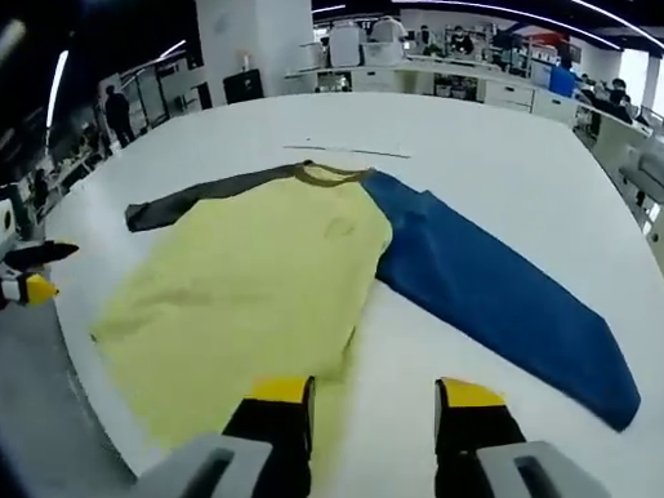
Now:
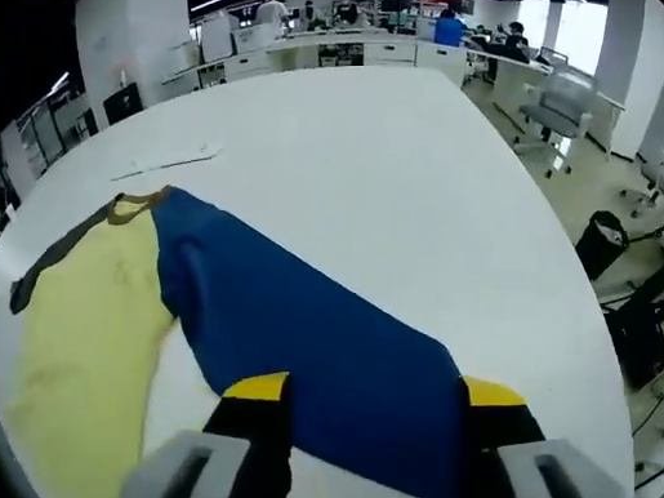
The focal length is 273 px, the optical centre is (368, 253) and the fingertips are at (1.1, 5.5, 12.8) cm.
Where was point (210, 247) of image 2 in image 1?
[438, 228]
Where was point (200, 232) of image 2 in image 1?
[426, 215]
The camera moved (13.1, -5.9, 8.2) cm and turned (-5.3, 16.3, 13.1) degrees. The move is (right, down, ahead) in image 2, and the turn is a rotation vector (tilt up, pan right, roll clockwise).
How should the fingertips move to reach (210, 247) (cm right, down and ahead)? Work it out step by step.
Match in image 1: (438, 228)
Lens distortion: too large to triangulate
Depth ≈ 22.1 cm
Right of the camera ≈ -14.5 cm
Down from the camera ≈ -0.6 cm
Offset = (right, down, depth) − fingertips = (-14.5, -0.6, 22.1) − (1.1, 5.5, 12.8) = (-15.6, -6.1, 9.3) cm
Between the fingers? no
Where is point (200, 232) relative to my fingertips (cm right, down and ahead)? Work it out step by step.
Match in image 1: (426, 215)
Lens distortion: too large to triangulate
Depth ≈ 23.3 cm
Right of the camera ≈ -16.6 cm
Down from the camera ≈ -2.0 cm
Offset = (right, down, depth) − fingertips = (-16.6, -2.0, 23.3) − (1.1, 5.5, 12.8) = (-17.7, -7.5, 10.5) cm
Between the fingers? no
